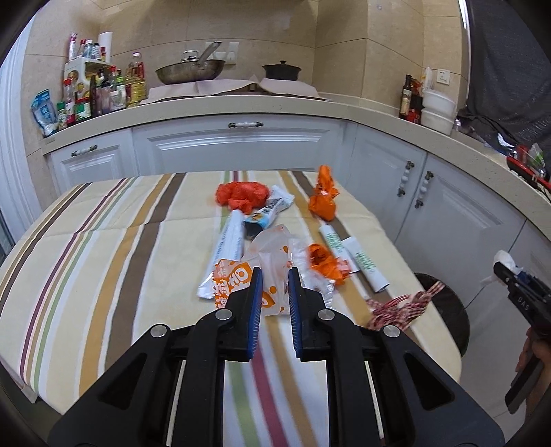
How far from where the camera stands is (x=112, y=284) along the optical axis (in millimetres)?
193

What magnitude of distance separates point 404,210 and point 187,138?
73.7cm

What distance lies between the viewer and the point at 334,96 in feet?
3.102

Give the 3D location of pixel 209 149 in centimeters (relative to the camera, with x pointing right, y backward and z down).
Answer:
(-22.6, -66.0, -24.5)

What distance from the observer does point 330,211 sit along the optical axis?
32.7 centimetres

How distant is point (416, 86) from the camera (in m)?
0.703

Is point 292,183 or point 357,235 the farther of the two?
point 292,183

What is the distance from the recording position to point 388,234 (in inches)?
26.17

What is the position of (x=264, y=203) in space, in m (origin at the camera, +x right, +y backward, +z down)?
(-0.019, -0.337, -0.031)

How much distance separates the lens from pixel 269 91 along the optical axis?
0.641 meters

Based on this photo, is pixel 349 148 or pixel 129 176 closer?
pixel 129 176

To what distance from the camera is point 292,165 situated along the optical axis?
0.809 m

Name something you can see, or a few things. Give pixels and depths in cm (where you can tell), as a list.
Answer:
- striped table [103, 261]: 21.9 cm
- red checked ribbon [399, 305]
- bin [444, 309]: 39.9 cm
- black pot [281, 70]: 78.9 cm
- wok [189, 70]: 61.4 cm

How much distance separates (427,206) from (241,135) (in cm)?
63.3

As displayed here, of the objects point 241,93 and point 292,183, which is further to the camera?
point 241,93

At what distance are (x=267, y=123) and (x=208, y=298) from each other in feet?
2.096

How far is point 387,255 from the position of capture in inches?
10.73

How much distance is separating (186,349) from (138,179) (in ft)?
1.676
